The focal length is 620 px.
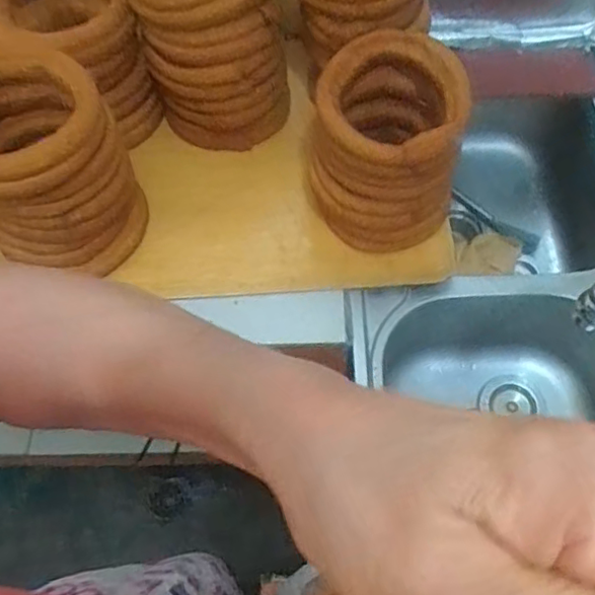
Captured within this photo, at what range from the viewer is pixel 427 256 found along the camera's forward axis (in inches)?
30.31

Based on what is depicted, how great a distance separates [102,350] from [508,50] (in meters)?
0.943

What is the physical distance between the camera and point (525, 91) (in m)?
0.950

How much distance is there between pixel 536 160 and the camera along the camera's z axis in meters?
1.025

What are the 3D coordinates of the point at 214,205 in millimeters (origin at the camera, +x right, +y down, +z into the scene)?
(-105, -117, 802)

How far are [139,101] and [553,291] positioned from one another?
1.915ft

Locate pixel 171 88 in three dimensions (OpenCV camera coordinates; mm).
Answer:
(-156, -261, 794)

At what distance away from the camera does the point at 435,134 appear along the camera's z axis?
2.020ft

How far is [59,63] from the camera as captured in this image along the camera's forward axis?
2.205ft

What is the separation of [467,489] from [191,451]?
1.037 metres

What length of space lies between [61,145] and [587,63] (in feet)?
2.499

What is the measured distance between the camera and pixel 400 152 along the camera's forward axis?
0.621 meters

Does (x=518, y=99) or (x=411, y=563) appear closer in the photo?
(x=411, y=563)

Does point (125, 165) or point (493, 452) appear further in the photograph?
point (125, 165)

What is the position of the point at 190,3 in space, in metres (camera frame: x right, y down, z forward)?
(-0.116, -0.320, 0.694)

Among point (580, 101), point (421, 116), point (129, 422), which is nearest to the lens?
point (129, 422)

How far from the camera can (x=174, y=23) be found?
72.0 centimetres

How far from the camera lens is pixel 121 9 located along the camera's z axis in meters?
0.763

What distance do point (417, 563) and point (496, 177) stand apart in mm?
1026

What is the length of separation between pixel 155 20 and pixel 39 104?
16.4cm

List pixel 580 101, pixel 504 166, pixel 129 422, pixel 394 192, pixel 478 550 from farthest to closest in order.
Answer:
pixel 504 166
pixel 580 101
pixel 394 192
pixel 129 422
pixel 478 550

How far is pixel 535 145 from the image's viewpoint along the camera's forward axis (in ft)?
3.317

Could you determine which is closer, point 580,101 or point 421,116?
point 421,116
